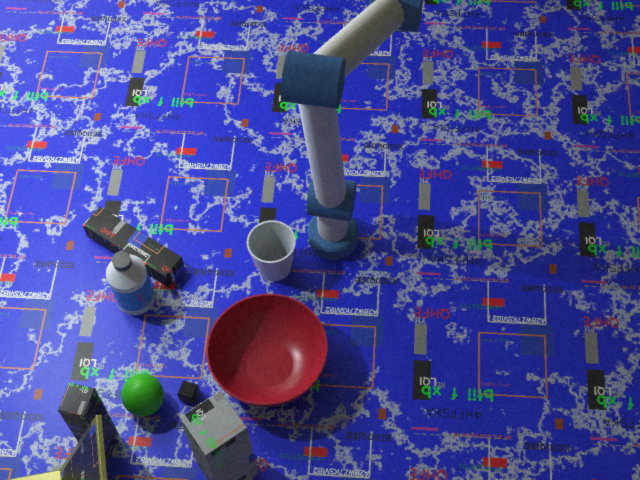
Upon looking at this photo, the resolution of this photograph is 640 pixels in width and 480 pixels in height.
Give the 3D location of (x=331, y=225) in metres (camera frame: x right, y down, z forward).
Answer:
(0.019, -0.024, 1.807)

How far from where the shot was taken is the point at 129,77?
208.6 cm

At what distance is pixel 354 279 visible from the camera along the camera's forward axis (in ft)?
6.085

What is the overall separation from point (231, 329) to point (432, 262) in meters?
0.361

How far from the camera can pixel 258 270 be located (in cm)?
184.7

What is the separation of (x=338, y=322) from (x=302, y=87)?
56.2 centimetres

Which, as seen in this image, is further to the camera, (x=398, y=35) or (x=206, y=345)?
(x=398, y=35)

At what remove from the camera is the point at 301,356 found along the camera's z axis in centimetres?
177.8

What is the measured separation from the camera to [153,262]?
6.023 ft

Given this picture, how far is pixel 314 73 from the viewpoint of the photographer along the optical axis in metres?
1.354

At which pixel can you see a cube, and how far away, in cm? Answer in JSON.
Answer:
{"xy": [188, 392], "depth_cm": 173.2}

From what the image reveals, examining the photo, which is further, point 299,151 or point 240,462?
point 299,151

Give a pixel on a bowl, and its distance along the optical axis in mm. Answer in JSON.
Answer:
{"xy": [266, 350], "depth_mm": 1789}

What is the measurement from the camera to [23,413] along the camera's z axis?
1.750 meters

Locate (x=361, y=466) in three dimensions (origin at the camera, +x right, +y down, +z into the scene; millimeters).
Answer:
(64, 348, 1691)

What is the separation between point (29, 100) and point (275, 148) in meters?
0.480

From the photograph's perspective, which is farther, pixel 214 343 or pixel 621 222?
pixel 621 222

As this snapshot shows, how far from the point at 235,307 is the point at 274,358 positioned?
105mm

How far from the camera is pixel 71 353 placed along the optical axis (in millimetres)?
1800
